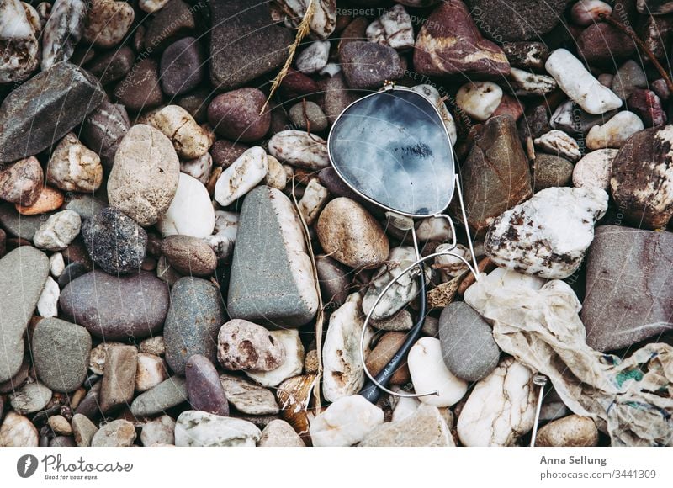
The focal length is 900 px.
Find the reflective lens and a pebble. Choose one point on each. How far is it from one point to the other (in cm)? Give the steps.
Reflective lens: pixel (395, 152), depth ≈ 39.0 cm
Pebble: pixel (271, 263), depth ≈ 38.3 cm
Gap across the image ≈ 7.2 cm
Depth gap = 39.0 - 38.3 = 0.7 cm
Distance = √(gap across the image² + depth gap²) = √(7.2² + 0.7²) = 7.2 cm
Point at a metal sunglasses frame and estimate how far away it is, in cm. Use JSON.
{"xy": [410, 228], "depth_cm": 39.3}
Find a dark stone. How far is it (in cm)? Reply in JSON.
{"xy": [495, 173], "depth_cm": 38.5}
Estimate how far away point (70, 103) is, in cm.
38.2
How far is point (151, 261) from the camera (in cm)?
39.3
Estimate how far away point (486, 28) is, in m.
0.399
